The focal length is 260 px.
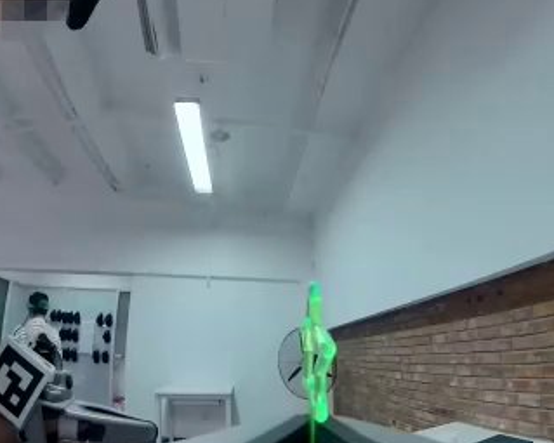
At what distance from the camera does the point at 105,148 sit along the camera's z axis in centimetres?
310.8

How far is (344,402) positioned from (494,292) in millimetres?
2182

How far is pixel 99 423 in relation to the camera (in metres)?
0.192

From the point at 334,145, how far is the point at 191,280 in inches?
93.42

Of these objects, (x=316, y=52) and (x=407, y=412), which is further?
(x=316, y=52)

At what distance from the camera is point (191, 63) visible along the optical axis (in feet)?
7.184

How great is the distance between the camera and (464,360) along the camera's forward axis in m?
0.959

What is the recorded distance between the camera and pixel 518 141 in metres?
0.760

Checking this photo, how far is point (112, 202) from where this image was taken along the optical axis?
378.0 cm

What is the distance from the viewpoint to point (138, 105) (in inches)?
101.61

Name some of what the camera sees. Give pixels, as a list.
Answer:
- stick [311, 374]

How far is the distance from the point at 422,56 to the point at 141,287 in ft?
12.242

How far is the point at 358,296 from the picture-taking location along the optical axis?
204.8 centimetres

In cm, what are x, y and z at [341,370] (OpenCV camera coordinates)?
(70.2, 165.4, 253.7)

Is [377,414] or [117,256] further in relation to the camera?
[117,256]

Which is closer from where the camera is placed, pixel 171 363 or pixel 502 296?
pixel 502 296

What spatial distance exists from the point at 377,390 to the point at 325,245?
182.3cm

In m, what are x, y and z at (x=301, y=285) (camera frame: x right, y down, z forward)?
(0.318, 0.852, 3.425)
